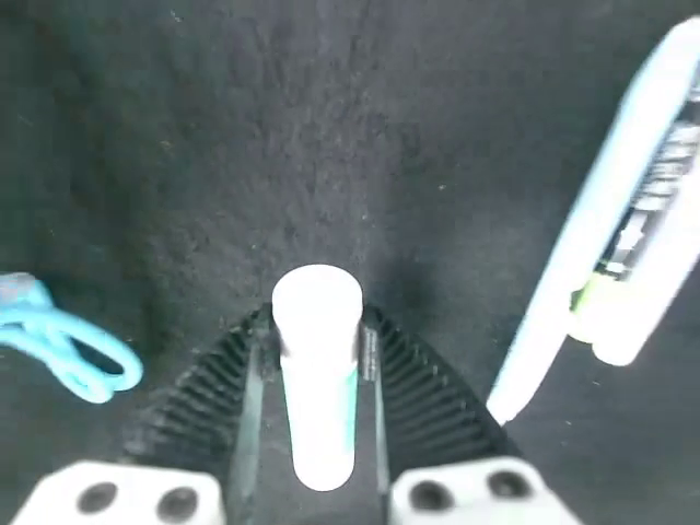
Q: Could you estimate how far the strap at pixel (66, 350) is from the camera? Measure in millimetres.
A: Roughly 165 millimetres from the viewpoint.
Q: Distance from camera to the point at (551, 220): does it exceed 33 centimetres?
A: no
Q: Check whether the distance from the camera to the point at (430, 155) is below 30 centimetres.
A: yes
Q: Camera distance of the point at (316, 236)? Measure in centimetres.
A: Close to 15.4 centimetres.
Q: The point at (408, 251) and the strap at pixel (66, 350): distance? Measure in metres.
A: About 0.118 metres apart.
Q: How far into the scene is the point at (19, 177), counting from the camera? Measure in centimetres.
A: About 14.9 centimetres from the camera.
